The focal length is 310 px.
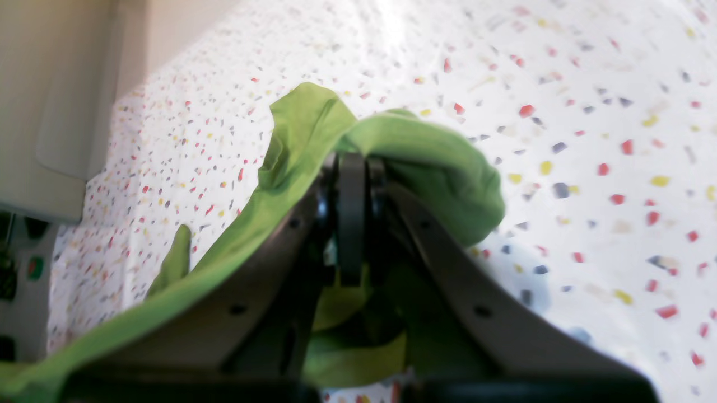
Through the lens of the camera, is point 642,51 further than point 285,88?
No

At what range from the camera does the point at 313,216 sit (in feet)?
0.284

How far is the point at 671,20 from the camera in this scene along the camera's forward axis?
250 millimetres

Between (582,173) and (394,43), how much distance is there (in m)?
0.257

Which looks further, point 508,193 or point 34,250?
point 34,250

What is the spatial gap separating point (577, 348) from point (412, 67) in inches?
13.98

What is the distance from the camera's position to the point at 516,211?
0.263 m

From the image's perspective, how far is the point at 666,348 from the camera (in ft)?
0.653

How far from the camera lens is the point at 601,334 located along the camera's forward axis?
0.216m

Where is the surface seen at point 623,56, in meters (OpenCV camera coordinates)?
(0.226, -0.124, 0.259)

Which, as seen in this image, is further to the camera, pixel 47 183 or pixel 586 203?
pixel 47 183

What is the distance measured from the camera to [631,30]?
262mm

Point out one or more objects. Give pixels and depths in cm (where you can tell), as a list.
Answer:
- t-shirt (425, 157)
- pale panel (61, 100): 65.2 cm

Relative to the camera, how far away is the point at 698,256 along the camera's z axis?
0.670 feet

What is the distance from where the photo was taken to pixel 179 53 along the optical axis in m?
0.632

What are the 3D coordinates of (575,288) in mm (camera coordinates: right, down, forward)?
(164, 66, 231)

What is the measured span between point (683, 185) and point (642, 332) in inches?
4.31

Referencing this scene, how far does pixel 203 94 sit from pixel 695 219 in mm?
643
